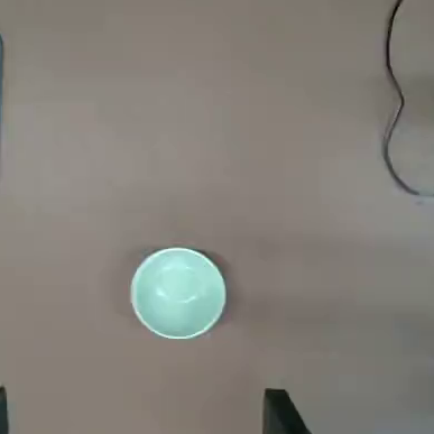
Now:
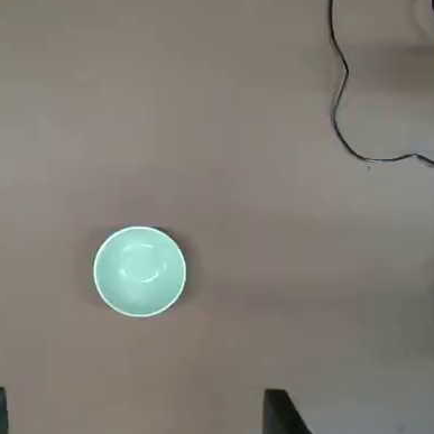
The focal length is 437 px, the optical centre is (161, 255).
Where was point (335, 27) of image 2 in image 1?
[392, 60]
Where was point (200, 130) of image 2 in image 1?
[247, 155]
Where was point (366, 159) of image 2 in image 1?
[416, 193]
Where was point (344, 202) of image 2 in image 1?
[392, 236]
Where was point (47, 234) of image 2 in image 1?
[88, 249]
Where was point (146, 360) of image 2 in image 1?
[177, 382]
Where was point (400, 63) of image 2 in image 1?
out of view
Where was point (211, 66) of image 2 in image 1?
[263, 92]
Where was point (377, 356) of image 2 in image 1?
[417, 396]
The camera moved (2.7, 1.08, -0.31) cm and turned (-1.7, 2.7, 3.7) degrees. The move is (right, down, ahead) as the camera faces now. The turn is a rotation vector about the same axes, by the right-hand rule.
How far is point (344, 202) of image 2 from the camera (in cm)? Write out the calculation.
Match in image 1: (392, 236)
Lens distortion: small
With the camera's turn undone = (392, 236) rotated by (1.7, -2.7, -3.7) degrees = (365, 210)
Disparity in x = 365 - 344 = 21 px
Pixels from centre = 365 - 161 = 204 px
Depth = (focal length * move right - pixels from centre * move ahead) / disparity = (437 * 2.7 - 204 * (-0.31)) / 21 = (1179.9 - (-63.24)) / 21 = 1243.14 / 21 = 59.2 cm
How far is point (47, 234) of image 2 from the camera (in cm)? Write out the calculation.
Match in image 1: (88, 249)
Lens distortion: small
With the camera's turn undone = (88, 249) rotated by (1.7, -2.7, -3.7) degrees = (66, 241)
Disparity in x = 66 - 47 = 19 px
Pixels from centre = 66 - 161 = -95 px
Depth = (focal length * move right - pixels from centre * move ahead) / disparity = (437 * 2.7 - (-95) * (-0.31)) / 19 = (1179.9 - 29.45) / 19 = 1150.45 / 19 = 60.6 cm
